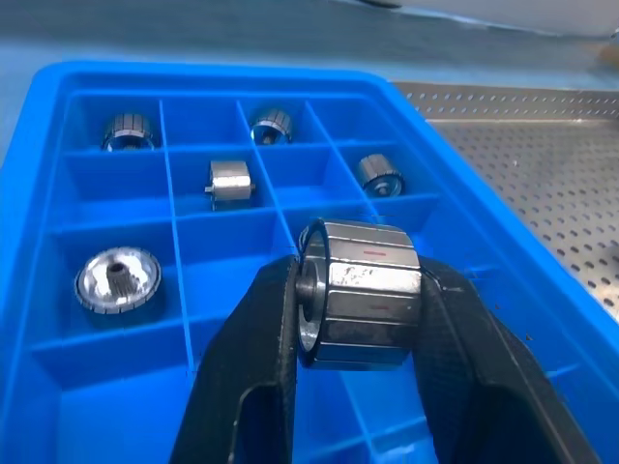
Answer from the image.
the shiny metal roller at (x=360, y=305) distance from viewpoint (centimeters)	7.8
measured depth of the surface at (x=54, y=138) (centimeters)	17.7
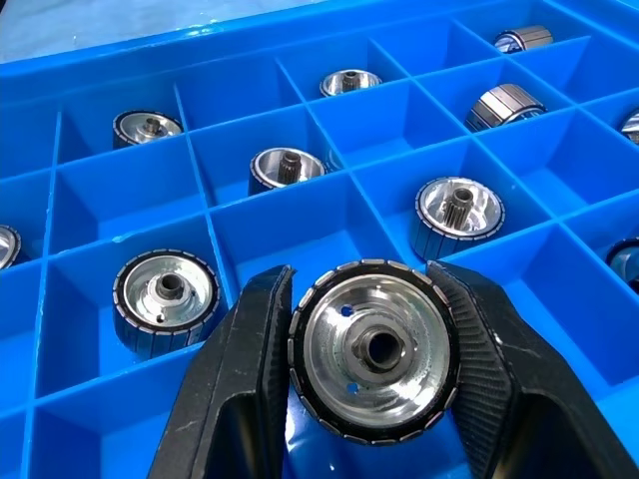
the metal rollers at (x=374, y=349) distance from viewpoint (centimeters)	8.0
measured depth of the surface at (x=356, y=275) (centimeters)	8.7
